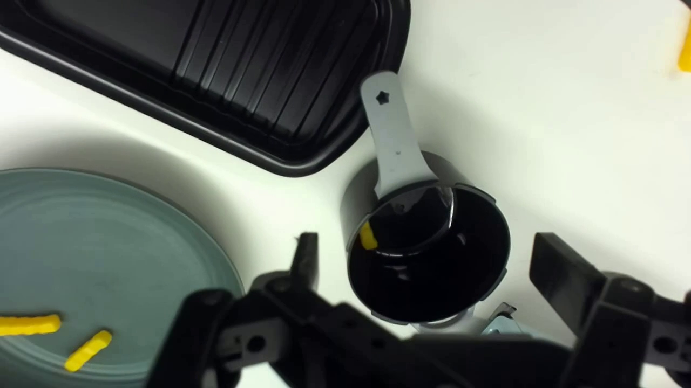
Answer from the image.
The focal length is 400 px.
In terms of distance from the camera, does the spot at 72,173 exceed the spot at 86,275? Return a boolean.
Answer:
false
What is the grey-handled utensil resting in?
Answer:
It is resting in a black pot.
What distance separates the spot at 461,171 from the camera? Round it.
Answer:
around 13 inches
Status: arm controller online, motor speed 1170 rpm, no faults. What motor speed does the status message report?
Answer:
The reported motor speed is 1170 rpm.
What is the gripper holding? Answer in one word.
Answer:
Nothing
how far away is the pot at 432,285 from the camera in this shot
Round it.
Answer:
around 12 inches
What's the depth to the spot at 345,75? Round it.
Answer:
around 11 inches
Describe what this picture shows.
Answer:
A robot gripper is above a white surface with a black ridged tray, a grey-green plate with yellow pieces on it, and a dark pot with a grey-handled utensil in it.
